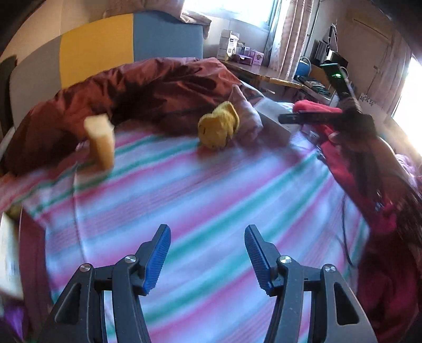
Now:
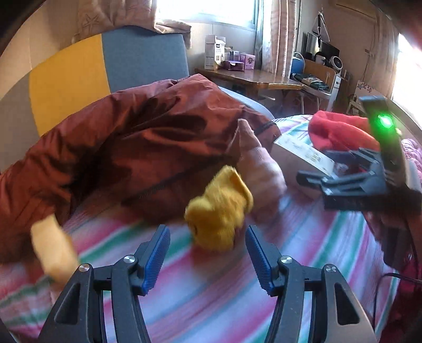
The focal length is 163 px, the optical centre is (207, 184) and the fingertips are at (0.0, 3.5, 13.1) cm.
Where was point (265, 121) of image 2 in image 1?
[256, 94]
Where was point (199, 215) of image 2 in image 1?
[208, 120]
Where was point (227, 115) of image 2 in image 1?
[229, 84]
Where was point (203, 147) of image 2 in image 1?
[211, 100]
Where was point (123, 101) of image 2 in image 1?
[165, 63]
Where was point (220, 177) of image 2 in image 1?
[222, 105]
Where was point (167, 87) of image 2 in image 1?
[193, 61]
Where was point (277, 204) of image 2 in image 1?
[254, 131]
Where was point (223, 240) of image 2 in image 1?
[220, 138]
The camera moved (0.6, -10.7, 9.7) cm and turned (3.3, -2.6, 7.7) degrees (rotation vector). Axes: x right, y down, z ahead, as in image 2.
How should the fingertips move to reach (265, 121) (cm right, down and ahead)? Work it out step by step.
Match in image 1: (256, 94)
Lens distortion: too large to triangulate
Estimated depth: about 23.9 cm
Right of the camera: about 9.5 cm
Down from the camera: about -10.3 cm
From the fingertips = (right, down, depth) - fingertips = (9.5, -10.3, 23.9) - (0.0, 3.5, 13.1) = (9.5, -13.8, 10.8) cm
Would closing now pinch that exact spot? no
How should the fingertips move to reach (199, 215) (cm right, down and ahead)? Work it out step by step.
Match in image 1: (208, 120)
Lens distortion: too large to triangulate
Estimated depth: about 13.4 cm
Right of the camera = (x - centre x) * depth / focal length = (199 - 207) * 13.4 / 163 = -0.7 cm
Down from the camera = (y - centre y) * depth / focal length = (215 - 184) * 13.4 / 163 = 2.5 cm
From the fingertips = (right, down, depth) - fingertips = (-0.7, 2.5, 13.4) - (0.0, 3.5, 13.1) = (-0.7, -1.0, 0.3) cm
Would closing now pinch that exact spot? maybe
